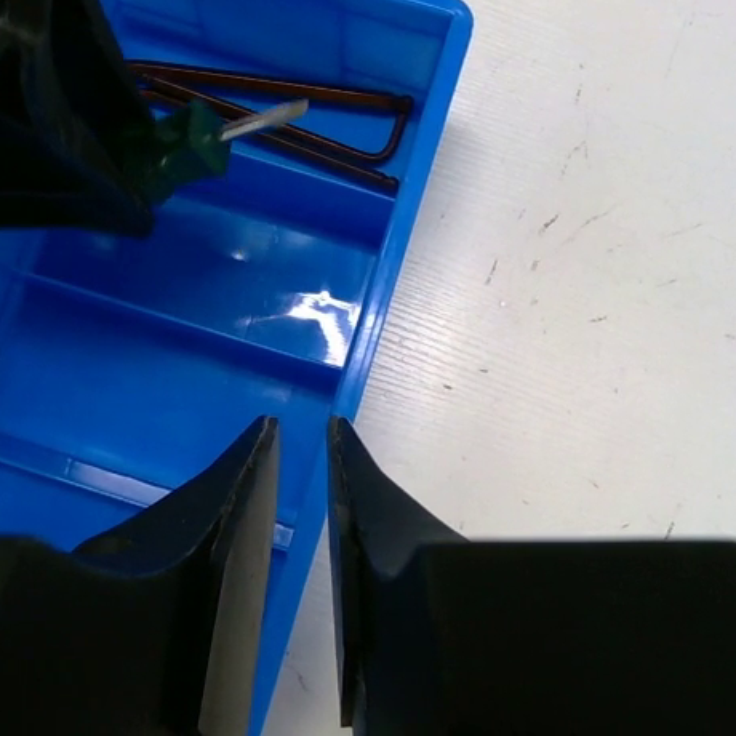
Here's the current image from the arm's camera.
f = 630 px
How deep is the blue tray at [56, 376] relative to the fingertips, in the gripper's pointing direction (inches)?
That'd be 4.7 inches.
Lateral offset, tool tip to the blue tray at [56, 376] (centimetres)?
13.9 centimetres left, approximately.
